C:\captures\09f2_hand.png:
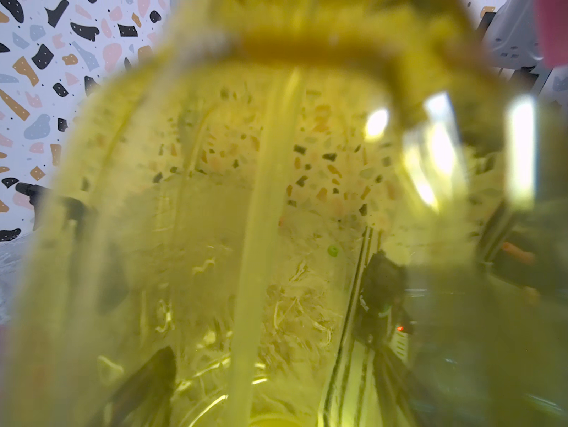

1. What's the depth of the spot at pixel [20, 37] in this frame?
18.1 in
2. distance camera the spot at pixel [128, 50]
25.3 in
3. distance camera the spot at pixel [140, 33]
25.8 in
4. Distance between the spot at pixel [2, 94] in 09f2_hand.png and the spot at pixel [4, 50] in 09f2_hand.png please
2.9 in
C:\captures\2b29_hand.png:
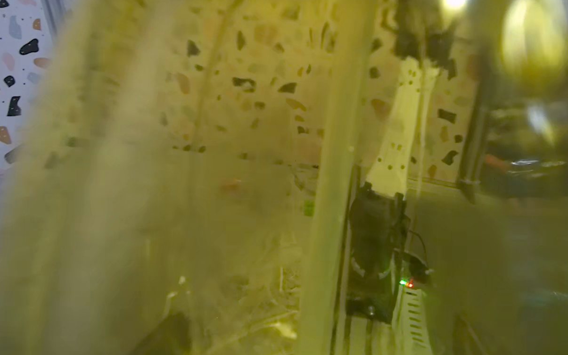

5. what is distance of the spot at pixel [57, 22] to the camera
30.6 in
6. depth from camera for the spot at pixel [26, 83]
30.2 in
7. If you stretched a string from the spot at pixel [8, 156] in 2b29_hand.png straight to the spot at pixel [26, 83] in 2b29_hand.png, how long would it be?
6.1 in
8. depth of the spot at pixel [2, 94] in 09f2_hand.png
18.0 in
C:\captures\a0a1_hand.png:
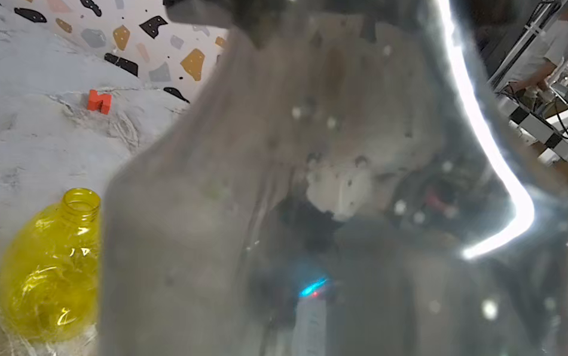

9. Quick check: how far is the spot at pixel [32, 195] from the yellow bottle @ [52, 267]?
6.5 in
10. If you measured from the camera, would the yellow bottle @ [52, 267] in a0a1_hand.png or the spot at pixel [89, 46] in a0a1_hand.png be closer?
The yellow bottle @ [52, 267] in a0a1_hand.png
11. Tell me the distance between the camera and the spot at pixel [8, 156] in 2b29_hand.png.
30.2 in
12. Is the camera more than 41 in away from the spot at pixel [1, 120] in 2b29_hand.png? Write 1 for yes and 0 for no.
0
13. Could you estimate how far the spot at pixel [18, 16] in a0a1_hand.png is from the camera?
28.0 in
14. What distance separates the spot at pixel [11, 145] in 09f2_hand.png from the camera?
19.1 in
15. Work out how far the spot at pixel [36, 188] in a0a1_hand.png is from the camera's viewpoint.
20.1 in
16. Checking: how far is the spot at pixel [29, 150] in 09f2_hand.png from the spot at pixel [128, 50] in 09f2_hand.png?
13.3 in
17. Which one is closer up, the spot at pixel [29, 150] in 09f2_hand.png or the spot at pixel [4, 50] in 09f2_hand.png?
The spot at pixel [4, 50] in 09f2_hand.png
